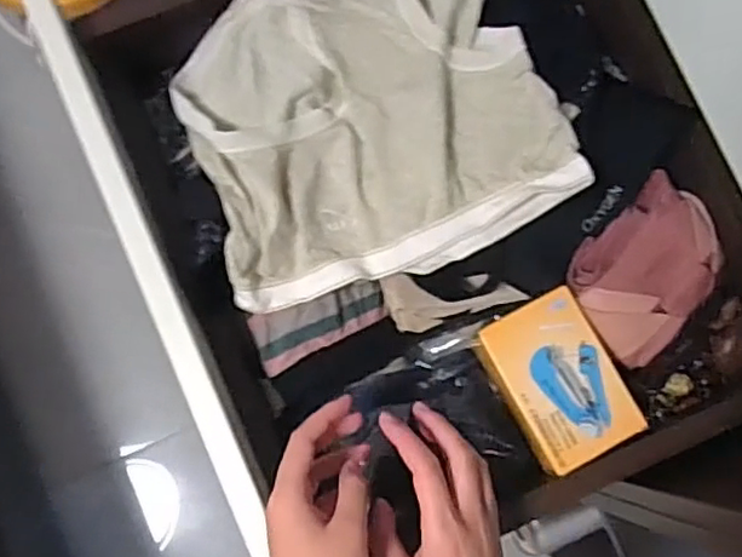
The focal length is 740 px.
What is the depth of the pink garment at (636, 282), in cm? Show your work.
Edge pixels: (707, 211), (593, 327)
True span ~ 11.9 cm
Span in the image = sqrt((707 - 593)**2 + (327 - 211)**2) = 163 px
Depth = focal length * true span / span in the image = 740 * 11.9 / 163 = 54.0 cm
